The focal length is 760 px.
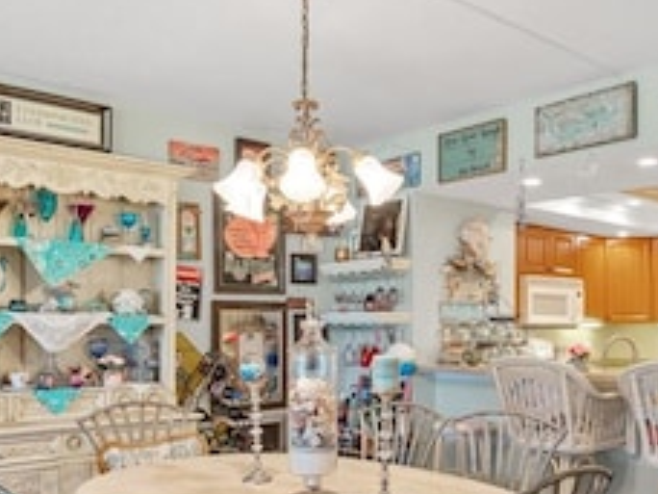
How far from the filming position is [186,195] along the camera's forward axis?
446 centimetres

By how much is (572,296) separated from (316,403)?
4025 millimetres

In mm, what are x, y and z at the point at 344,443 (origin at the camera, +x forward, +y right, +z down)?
(4409, 118, 1179)

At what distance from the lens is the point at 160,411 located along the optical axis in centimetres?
363

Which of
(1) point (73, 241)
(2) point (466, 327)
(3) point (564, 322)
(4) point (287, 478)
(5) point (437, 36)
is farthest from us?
(3) point (564, 322)

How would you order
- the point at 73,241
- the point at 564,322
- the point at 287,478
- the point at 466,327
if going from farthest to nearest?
the point at 564,322 > the point at 466,327 > the point at 73,241 > the point at 287,478

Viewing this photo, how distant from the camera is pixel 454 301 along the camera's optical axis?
15.2 ft

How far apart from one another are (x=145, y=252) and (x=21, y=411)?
0.94 m

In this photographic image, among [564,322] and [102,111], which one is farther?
[564,322]

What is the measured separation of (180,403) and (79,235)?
103cm

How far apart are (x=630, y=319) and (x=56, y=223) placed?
181 inches

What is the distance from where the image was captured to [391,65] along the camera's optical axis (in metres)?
3.44

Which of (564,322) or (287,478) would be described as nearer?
(287,478)

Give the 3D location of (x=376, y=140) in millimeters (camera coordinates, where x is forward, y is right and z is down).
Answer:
(4756, 330, -633)

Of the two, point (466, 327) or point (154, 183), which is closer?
point (154, 183)

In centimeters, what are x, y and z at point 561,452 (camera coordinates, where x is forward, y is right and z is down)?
(310, 102, 89)

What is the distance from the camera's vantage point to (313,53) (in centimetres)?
336

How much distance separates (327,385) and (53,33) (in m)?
2.05

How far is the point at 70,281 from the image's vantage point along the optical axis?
3981 mm

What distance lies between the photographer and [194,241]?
4439mm

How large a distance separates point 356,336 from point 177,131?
1.61 m

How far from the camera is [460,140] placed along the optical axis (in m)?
4.18

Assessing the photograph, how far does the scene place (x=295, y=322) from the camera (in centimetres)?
480
